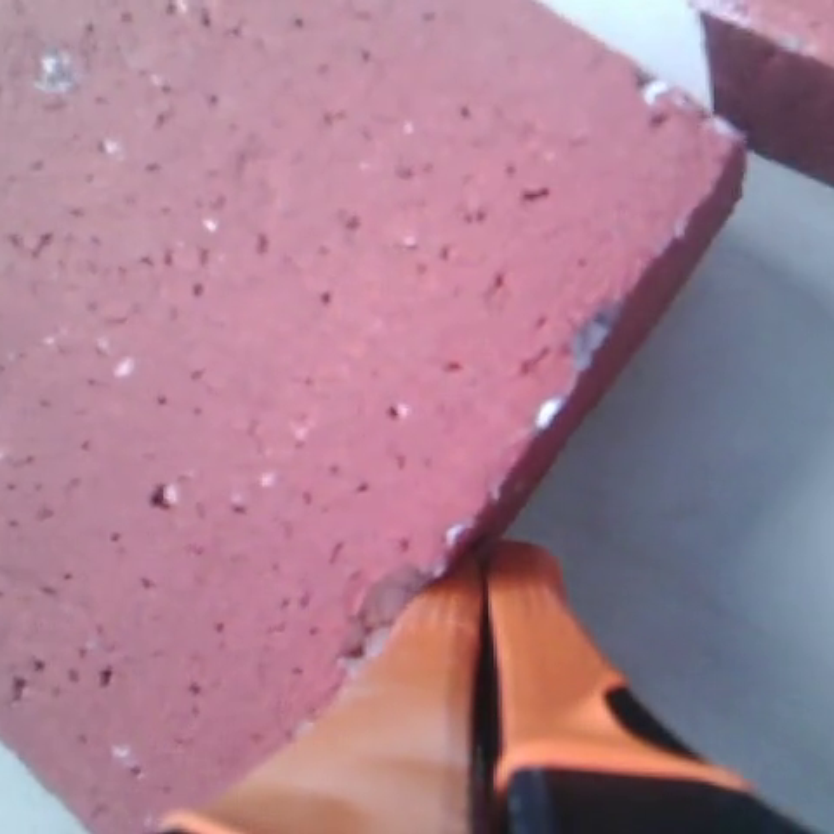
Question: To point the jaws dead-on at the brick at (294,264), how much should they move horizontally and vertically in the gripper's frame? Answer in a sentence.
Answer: Shift 25 millimeters left and 47 millimeters up.

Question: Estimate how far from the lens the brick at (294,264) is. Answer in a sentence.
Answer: The camera is 110 millimeters from the brick at (294,264).

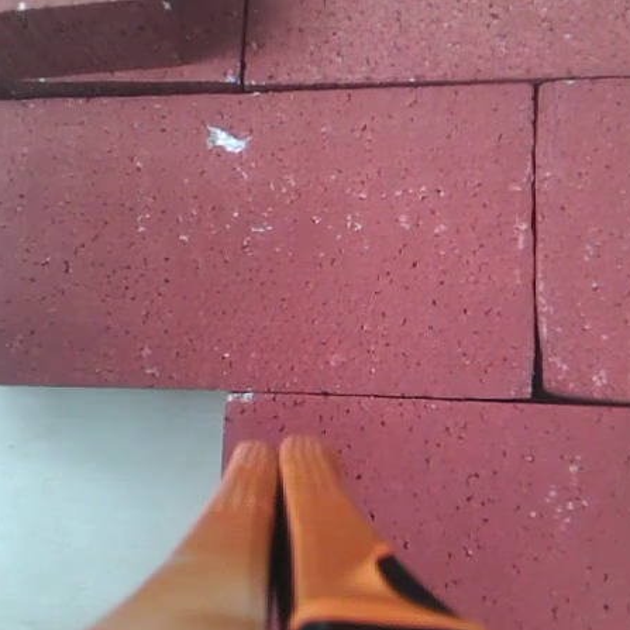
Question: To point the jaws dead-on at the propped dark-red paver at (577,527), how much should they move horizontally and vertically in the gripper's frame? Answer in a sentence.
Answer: Shift 102 millimeters right and 83 millimeters down.

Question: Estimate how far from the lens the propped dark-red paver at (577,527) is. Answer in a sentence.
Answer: The camera is 240 millimeters from the propped dark-red paver at (577,527).

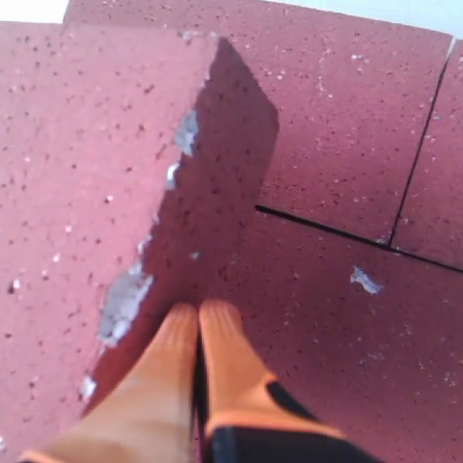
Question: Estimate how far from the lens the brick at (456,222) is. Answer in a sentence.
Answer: The camera is 244 millimeters from the brick at (456,222).

